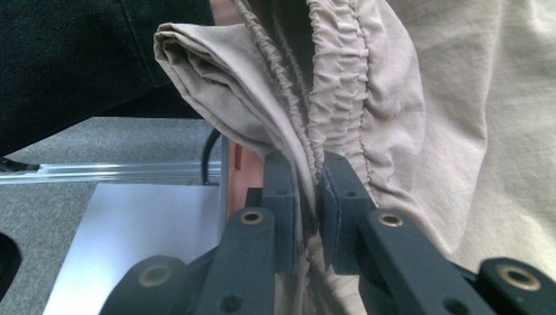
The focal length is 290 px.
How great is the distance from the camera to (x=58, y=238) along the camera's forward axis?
0.914 metres

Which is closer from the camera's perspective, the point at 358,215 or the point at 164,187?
the point at 358,215

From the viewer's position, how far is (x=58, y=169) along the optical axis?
3.632 feet

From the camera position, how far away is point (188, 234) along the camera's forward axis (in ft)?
0.864

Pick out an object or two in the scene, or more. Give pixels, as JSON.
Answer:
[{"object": "ruched hem", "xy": [332, 99]}]

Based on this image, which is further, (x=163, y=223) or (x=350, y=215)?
(x=163, y=223)

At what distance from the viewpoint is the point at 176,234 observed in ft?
0.858

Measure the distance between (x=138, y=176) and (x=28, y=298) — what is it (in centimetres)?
49.0

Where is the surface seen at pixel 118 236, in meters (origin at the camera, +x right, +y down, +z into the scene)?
(-0.140, 0.070, 0.251)

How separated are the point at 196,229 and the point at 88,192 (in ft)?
3.292

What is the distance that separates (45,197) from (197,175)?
535 mm

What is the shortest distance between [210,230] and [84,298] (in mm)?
107

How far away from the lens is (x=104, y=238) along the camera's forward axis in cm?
24.9

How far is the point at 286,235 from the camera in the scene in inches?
3.05

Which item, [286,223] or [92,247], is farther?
[92,247]

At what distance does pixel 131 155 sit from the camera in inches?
47.63

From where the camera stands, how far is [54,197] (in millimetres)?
1019

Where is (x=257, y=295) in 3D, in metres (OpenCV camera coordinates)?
(-0.003, 0.023, 0.048)
